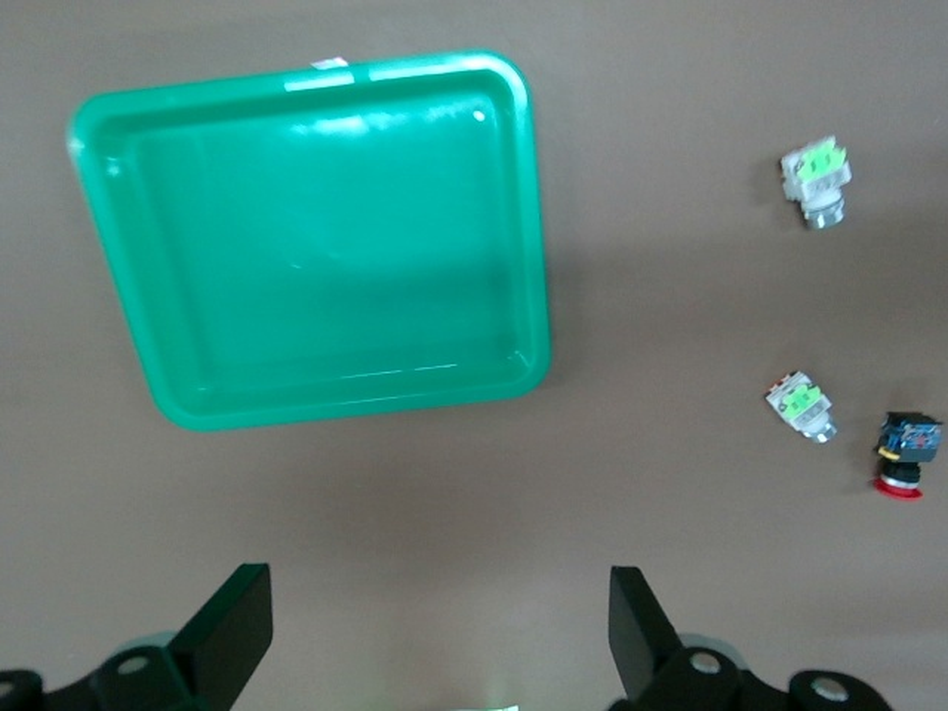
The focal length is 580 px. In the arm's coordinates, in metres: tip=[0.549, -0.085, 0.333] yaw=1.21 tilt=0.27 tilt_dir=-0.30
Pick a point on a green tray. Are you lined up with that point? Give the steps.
Green tray: at (320, 233)
Where the gripper would land: (458, 295)
Gap right in the picture ≈ -0.110 m
Gap up in the picture ≈ 0.053 m
Picture right, in the arm's axes = (cos(yaw), sin(yaw)) = (cos(1.21), sin(1.21)) = (0.353, 0.936)
Picture up, in the arm's axes = (-sin(yaw), cos(yaw)) = (-0.936, 0.353)
Move = gap right × picture right + gap up × picture up = -0.110 × (0.353, 0.936) + 0.053 × (-0.936, 0.353) = (-0.088, -0.084) m
Goal = tip + move = (0.549, -0.085) + (-0.088, -0.084) = (0.461, -0.169) m
Distance to move = √((-0.088)² + (-0.084)²) = 0.122 m
Lined up (within 0.02 m)? 0.122 ≥ 0.02, so no
